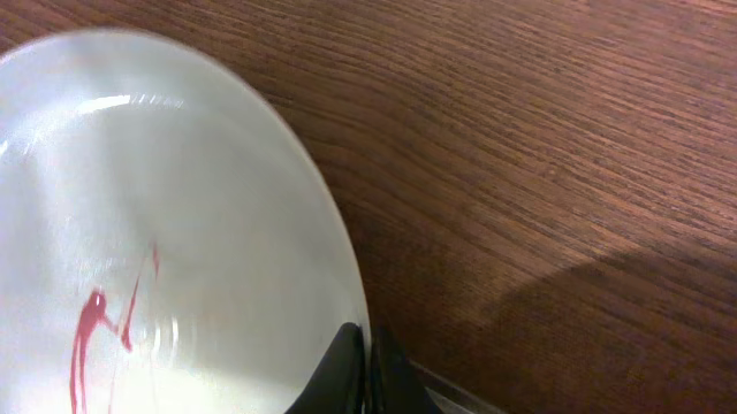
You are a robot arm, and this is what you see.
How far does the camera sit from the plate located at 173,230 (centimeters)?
approx. 13.5 cm
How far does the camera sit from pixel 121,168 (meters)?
approx. 0.140 m
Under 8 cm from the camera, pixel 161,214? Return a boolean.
false
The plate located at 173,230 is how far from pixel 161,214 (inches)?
approx. 0.3 in
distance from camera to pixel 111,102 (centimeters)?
approx. 14.1 cm
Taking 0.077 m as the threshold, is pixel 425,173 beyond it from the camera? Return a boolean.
true
